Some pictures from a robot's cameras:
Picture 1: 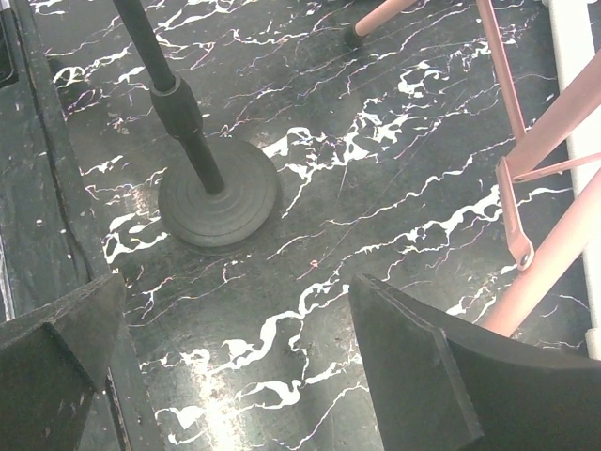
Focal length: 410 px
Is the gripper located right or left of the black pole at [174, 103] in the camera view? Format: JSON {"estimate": "right"}
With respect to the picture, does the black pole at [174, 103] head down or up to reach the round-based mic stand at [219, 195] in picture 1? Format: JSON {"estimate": "down"}
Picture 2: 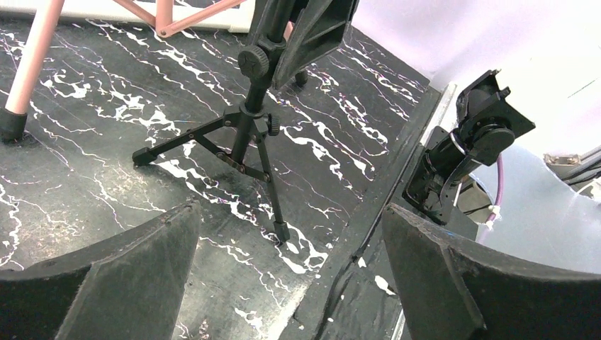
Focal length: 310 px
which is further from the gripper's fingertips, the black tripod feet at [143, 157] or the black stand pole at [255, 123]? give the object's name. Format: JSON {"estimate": "black tripod feet"}
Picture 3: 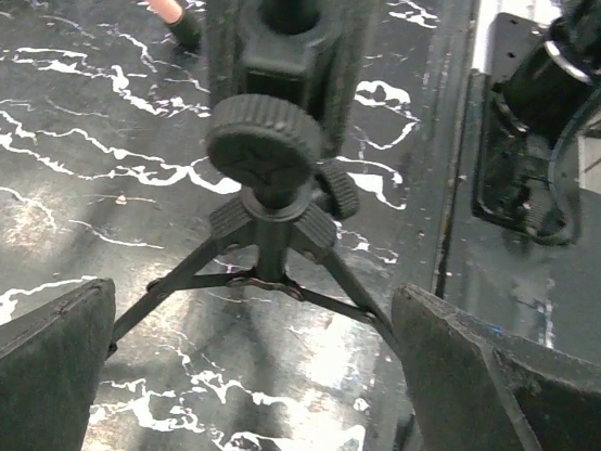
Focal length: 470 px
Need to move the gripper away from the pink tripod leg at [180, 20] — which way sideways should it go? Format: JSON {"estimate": "right"}
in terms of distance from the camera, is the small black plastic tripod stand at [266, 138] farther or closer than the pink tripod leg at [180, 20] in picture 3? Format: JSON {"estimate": "closer"}
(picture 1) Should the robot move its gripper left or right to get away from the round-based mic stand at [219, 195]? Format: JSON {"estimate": "right"}
